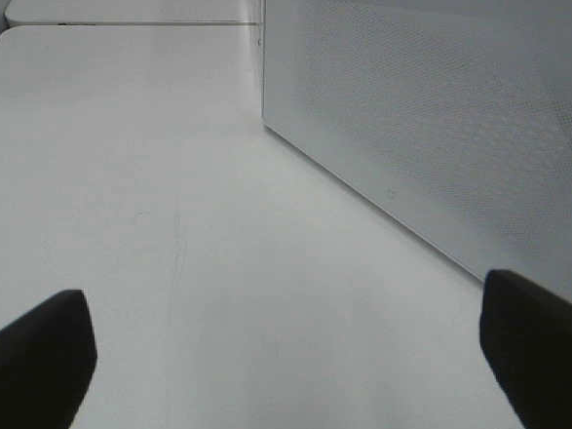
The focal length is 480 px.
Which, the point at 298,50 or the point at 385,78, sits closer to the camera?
the point at 385,78

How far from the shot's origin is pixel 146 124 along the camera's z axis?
54.0 cm

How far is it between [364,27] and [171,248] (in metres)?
0.248

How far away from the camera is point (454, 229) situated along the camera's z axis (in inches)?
16.12

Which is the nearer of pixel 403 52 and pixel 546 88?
pixel 546 88

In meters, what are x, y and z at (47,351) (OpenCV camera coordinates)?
(-0.049, 0.028, 0.102)

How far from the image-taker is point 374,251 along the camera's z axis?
1.460 feet

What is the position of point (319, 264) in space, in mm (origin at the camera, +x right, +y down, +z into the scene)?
(30, 45, 432)

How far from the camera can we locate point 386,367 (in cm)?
37.7

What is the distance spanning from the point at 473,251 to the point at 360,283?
0.099m

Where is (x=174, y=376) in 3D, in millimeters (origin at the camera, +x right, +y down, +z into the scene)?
(-82, 120, 364)

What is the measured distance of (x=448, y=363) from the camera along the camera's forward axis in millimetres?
382

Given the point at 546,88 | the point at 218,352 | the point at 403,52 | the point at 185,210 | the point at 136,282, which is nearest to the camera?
the point at 546,88

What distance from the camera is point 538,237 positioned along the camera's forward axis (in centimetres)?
34.8

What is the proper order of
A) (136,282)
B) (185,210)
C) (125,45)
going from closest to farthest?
(136,282) → (185,210) → (125,45)

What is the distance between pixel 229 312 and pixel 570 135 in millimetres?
275

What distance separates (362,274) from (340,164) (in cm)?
11.4

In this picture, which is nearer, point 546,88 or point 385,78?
point 546,88

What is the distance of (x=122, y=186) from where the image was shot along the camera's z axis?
0.480m

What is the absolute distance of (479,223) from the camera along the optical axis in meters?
0.384

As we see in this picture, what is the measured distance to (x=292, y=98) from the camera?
47.4 cm

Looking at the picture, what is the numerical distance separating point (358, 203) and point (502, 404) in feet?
0.690

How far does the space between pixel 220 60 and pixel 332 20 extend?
0.279m
